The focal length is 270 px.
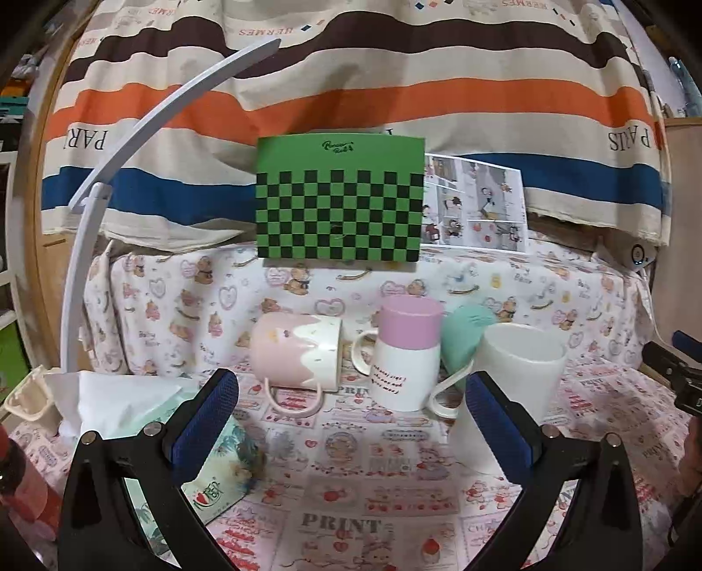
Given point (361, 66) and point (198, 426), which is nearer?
point (198, 426)

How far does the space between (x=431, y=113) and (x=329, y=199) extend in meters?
0.265

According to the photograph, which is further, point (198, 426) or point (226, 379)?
point (226, 379)

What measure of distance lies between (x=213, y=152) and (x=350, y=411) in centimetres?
35.6

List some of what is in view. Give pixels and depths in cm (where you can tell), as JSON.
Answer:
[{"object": "pink cup", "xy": [299, 356], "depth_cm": 25.0}, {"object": "pink-and-white cup", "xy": [408, 356], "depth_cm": 24.3}, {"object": "plain white cup", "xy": [513, 395]}]

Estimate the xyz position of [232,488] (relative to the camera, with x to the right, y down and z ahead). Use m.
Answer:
(-0.081, 0.134, 0.137)

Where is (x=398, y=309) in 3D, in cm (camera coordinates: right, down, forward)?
(4.4, 1.5, 24.4)

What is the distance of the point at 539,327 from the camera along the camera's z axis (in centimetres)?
31.4

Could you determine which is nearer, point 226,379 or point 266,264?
point 226,379

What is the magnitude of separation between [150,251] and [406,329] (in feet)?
1.180

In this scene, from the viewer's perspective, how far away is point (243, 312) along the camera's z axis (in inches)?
12.12

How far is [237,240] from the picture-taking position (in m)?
0.343

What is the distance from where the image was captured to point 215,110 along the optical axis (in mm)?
260

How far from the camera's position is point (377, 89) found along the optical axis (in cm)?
30.6

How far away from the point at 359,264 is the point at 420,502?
9.32 inches

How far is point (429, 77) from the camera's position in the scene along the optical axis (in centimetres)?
31.8

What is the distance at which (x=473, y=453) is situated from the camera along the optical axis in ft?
0.585

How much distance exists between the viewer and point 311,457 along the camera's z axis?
0.193 meters
